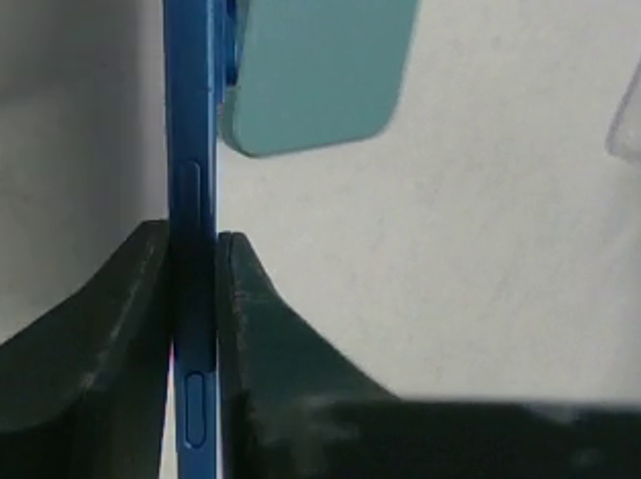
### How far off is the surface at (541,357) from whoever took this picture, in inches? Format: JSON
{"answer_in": 18.7}

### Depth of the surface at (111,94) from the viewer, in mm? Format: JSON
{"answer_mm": 186}

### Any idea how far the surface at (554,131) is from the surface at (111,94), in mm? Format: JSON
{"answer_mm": 240}

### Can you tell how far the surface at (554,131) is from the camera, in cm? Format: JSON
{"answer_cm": 37.0}

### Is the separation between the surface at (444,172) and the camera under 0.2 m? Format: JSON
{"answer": false}

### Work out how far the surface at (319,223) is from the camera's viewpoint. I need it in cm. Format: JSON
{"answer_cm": 26.9}

